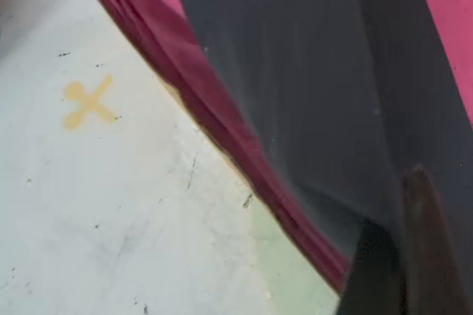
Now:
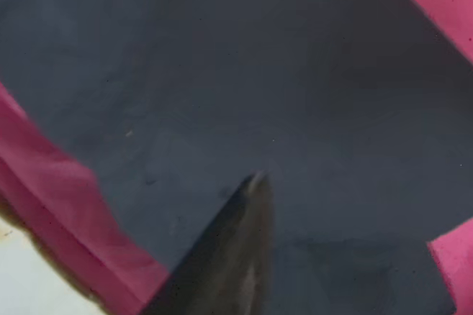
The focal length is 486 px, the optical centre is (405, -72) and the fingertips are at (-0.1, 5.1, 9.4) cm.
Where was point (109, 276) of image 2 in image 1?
[233, 140]
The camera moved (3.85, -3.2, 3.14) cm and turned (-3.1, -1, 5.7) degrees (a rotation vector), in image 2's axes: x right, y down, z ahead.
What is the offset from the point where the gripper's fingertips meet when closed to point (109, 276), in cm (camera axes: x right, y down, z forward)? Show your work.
Same point in image 1: (233, 140)
Lens distortion: small
With the camera's turn undone = (233, 140) rotated by (3.1, 1, -5.7) degrees = (266, 123)
Shift in x = 266 - 109 = 157 px
Pixels from centre = 266 - 405 = -139 px
Depth = (focal length · move right - pixels from centre · move ahead) / shift = (486 · 3.85 - (-139) · 3.14) / 157 = (1871.1 - (-436.46)) / 157 = 2307.56 / 157 = 14.7 cm
Right of the camera ≈ -8.9 cm
Down from the camera ≈ 9.9 cm
Offset = (right, down, depth) - fingertips = (-8.9, 9.9, 14.7) - (-0.1, 5.1, 9.4) = (-8.8, 4.8, 5.3) cm
Would closing now pinch that exact spot? no
